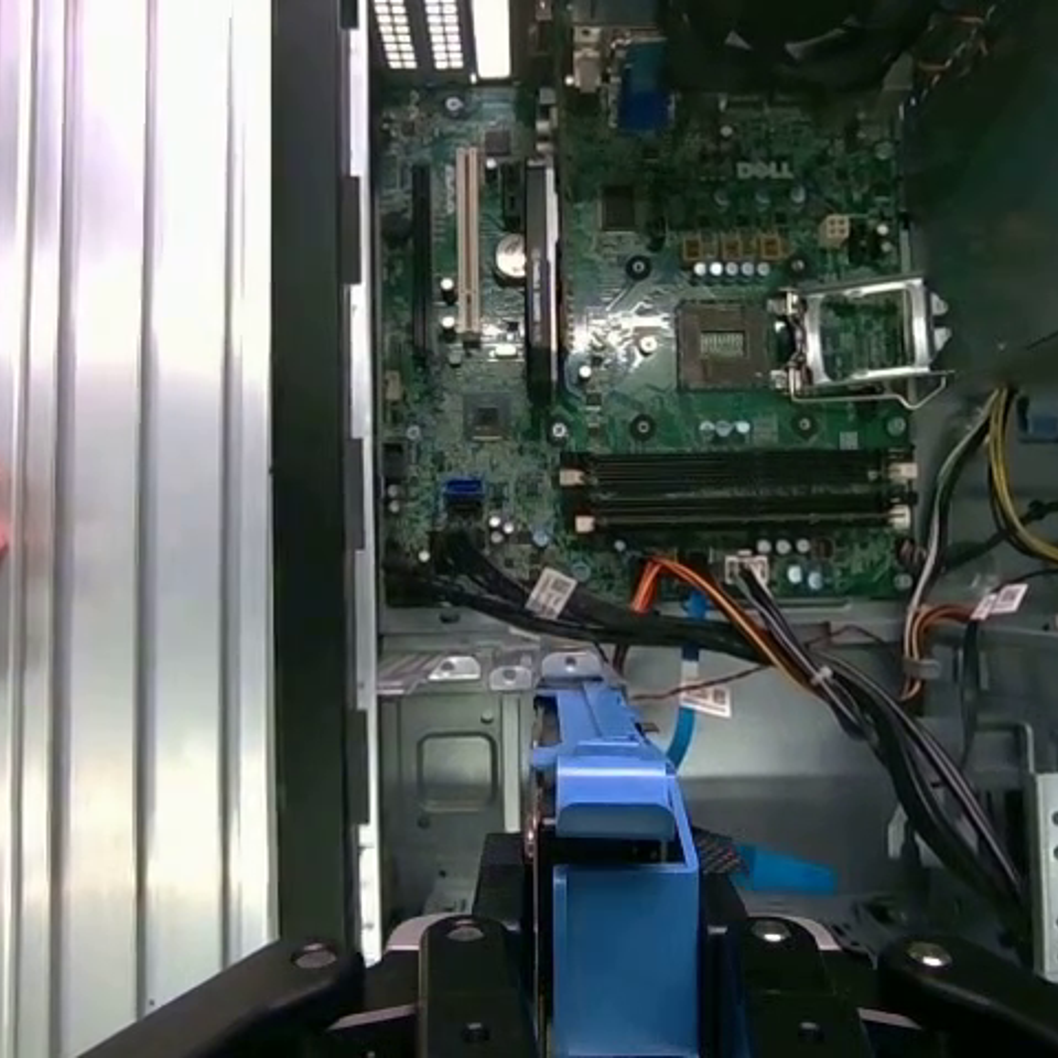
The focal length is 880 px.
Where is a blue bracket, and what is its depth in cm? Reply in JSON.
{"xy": [622, 915], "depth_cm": 12.5}
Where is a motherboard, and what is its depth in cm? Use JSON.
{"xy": [602, 254], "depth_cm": 41.1}
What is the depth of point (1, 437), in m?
0.42
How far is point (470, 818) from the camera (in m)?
0.41
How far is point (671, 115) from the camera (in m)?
0.41
